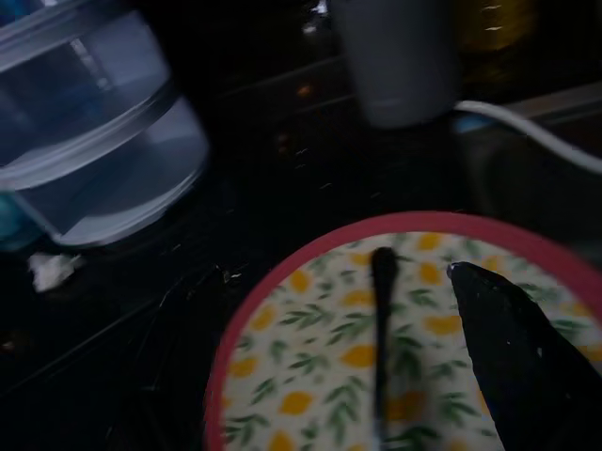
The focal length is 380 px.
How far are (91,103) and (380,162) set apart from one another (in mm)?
301

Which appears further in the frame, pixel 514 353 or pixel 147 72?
pixel 147 72

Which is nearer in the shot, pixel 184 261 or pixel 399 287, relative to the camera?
pixel 399 287

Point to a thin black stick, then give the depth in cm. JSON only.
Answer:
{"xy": [380, 310], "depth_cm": 23.2}

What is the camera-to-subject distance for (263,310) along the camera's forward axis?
255 mm

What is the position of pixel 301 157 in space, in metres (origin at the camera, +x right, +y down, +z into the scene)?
(-0.006, -0.080, 0.449)

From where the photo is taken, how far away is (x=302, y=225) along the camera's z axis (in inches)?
13.68

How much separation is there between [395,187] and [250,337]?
0.617 ft

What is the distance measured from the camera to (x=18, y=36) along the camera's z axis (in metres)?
0.312

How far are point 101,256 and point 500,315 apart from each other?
455mm

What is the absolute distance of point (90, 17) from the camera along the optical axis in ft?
1.125

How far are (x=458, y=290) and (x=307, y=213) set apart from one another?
0.858ft

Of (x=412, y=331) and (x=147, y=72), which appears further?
(x=147, y=72)

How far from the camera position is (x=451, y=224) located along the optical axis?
0.846 ft

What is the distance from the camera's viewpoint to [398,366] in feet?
0.659

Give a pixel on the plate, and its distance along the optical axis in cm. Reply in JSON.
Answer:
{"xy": [310, 356], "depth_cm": 22.3}

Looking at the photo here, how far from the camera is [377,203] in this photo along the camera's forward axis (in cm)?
33.6

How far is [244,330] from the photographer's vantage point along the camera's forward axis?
0.247 meters

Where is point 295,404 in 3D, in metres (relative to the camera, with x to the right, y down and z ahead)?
(-0.006, 0.095, 0.202)
